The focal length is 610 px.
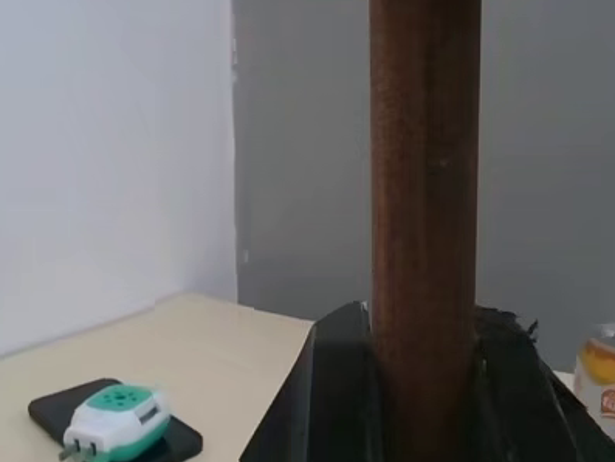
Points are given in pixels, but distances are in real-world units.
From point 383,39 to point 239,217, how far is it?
0.848 metres

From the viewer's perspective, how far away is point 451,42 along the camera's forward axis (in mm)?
69

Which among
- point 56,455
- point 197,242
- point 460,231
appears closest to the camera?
point 460,231

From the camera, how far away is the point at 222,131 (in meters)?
0.872

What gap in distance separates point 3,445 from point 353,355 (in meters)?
0.474

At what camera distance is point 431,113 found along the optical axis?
0.224ft

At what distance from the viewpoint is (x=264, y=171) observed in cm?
87.6

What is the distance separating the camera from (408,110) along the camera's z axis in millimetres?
69

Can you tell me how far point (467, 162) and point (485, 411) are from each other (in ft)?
0.092

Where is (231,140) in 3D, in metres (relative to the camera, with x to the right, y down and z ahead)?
(-0.106, -0.128, 0.891)

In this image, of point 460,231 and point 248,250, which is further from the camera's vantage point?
point 248,250

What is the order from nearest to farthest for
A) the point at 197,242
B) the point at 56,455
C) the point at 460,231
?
1. the point at 460,231
2. the point at 56,455
3. the point at 197,242

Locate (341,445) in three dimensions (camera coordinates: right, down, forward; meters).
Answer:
(0.003, 0.021, 0.060)

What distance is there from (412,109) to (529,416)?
0.118 ft

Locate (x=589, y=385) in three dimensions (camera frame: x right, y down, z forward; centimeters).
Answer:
(15.1, 8.3, 31.2)

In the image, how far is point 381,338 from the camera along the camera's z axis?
0.072 m

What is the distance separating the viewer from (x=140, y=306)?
78.1 cm

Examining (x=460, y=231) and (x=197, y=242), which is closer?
(x=460, y=231)

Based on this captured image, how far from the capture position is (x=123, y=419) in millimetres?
401

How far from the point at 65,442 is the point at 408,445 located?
39.6 cm

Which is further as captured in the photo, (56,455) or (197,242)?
(197,242)

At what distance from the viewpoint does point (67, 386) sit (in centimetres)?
56.7
